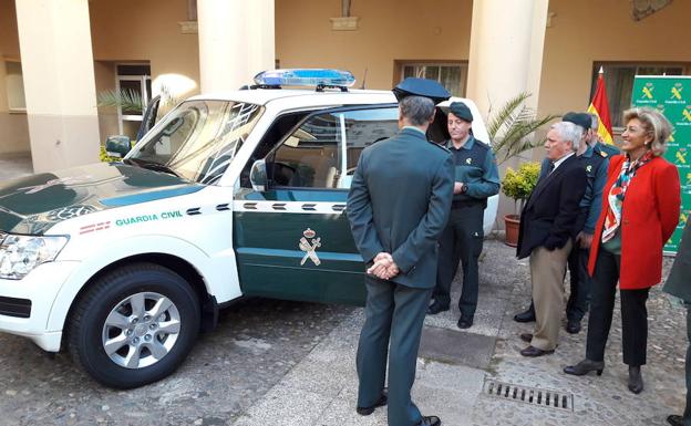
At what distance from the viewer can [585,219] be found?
4.04 metres

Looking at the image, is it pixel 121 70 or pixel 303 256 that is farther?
pixel 121 70

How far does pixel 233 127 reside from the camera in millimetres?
3928

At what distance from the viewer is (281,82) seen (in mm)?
4398

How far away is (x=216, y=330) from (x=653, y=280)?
10.3ft

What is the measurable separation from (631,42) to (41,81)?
10.3 m

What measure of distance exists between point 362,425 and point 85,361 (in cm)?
167

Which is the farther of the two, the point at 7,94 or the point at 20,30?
the point at 7,94

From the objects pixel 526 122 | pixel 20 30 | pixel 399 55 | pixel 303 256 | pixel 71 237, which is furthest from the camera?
pixel 399 55

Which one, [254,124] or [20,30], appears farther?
[20,30]

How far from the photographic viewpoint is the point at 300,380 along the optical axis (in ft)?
11.8

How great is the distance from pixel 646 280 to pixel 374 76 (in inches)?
357

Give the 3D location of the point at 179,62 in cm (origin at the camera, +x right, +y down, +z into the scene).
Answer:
(-406, -369, 1314)

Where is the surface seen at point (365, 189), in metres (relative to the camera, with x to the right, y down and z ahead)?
(0.11, -0.12, 2.86)

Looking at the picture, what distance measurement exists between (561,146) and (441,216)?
1.53 meters

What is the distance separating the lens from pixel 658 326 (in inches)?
183

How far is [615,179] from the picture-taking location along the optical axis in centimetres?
347

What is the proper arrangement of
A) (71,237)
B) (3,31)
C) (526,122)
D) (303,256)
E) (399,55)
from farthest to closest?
(3,31) > (399,55) > (526,122) > (303,256) > (71,237)

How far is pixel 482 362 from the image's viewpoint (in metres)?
3.88

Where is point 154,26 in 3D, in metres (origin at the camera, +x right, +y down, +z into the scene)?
(-4.73, -4.63, 13.28)

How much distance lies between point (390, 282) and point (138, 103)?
5480 mm

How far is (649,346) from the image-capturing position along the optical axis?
167 inches

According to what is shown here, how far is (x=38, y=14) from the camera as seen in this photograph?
844 cm
